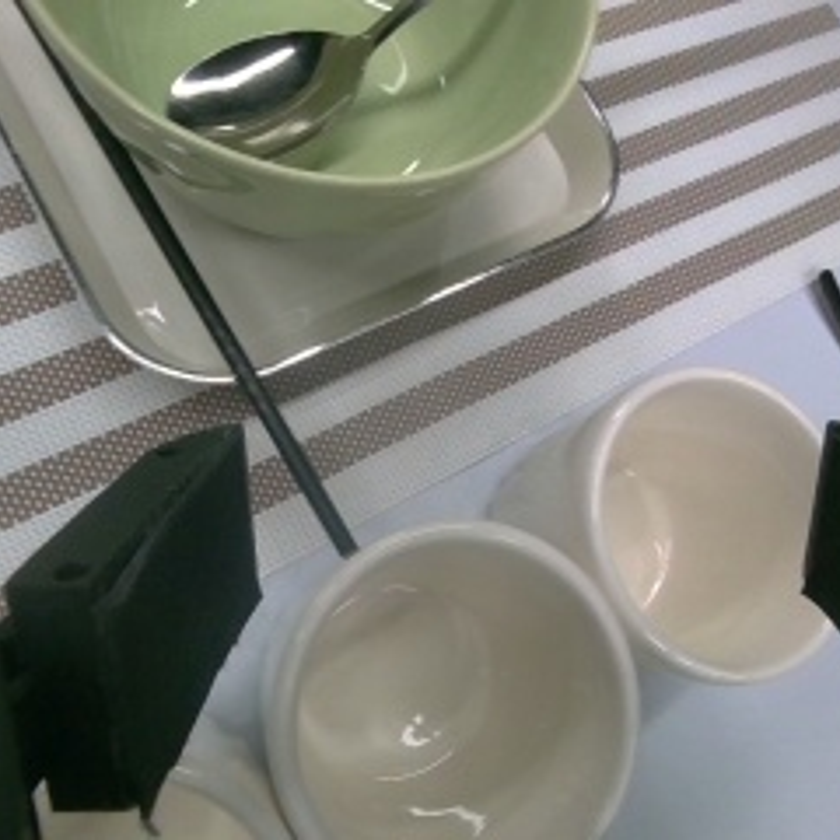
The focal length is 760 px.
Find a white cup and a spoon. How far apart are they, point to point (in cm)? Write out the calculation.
White cup: pixel (453, 698), depth ≈ 18.5 cm
Spoon: pixel (274, 82), depth ≈ 17.9 cm
Gap in the image plane ≈ 15.3 cm
Depth gap = 18.5 − 17.9 = 0.6 cm
Distance = √(gap in the image plane² + depth gap²) = √(15.3² + 0.6²) = 15.3 cm
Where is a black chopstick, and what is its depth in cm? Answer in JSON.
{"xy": [215, 330], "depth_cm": 17.2}
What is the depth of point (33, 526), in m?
0.172
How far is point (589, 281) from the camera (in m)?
0.233
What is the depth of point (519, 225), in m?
0.227
